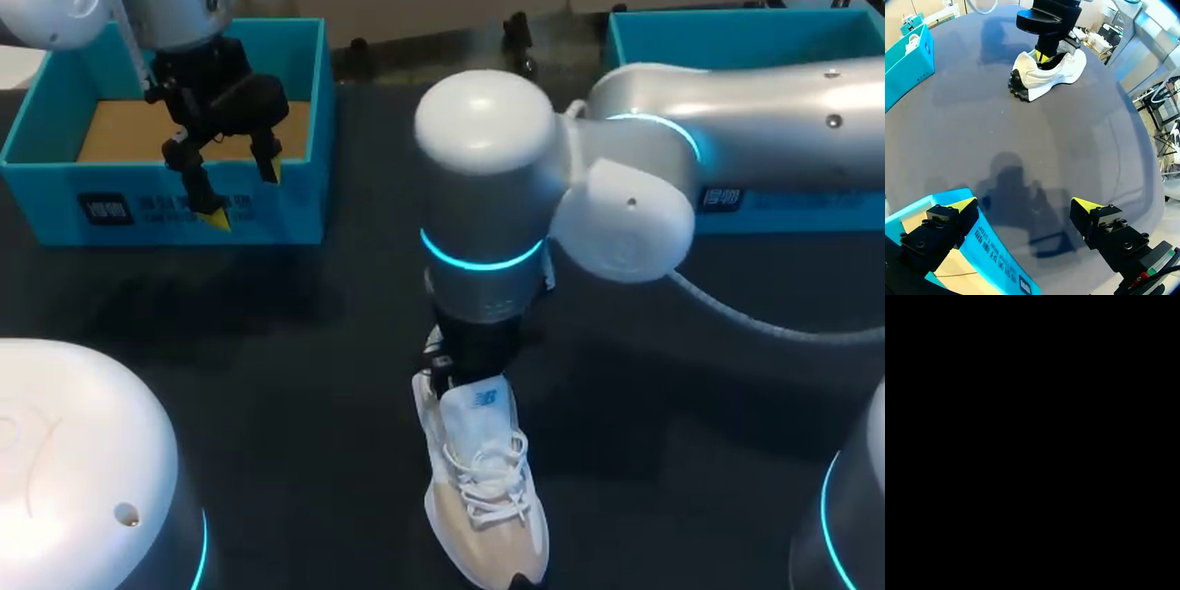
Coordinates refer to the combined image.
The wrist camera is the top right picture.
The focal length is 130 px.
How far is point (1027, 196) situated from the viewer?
0.880 feet

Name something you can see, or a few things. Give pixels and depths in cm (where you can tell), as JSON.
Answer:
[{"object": "blue box", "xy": [898, 68]}, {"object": "distant sneaker", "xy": [1051, 70], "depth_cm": 25.3}]

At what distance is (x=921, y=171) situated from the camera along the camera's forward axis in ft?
0.780

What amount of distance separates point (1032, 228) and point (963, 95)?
0.380 meters

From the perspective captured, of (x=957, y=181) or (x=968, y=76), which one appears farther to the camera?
(x=968, y=76)

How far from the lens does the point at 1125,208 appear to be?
297mm

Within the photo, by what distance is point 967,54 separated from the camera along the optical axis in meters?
0.335

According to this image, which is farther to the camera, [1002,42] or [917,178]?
[1002,42]

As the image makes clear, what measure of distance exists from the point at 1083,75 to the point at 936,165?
0.520m

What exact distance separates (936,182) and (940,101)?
0.222m

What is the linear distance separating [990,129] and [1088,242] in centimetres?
28.3

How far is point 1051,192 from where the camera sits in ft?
0.912

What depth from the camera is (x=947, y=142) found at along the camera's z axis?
0.266 meters

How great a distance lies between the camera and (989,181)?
264 millimetres

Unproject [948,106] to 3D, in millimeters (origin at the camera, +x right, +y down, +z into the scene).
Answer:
(-227, -113, 285)

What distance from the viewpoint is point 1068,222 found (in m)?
0.267

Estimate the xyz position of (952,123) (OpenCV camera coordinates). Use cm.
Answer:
(-19.8, -6.1, 27.8)

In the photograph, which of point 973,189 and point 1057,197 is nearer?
point 973,189
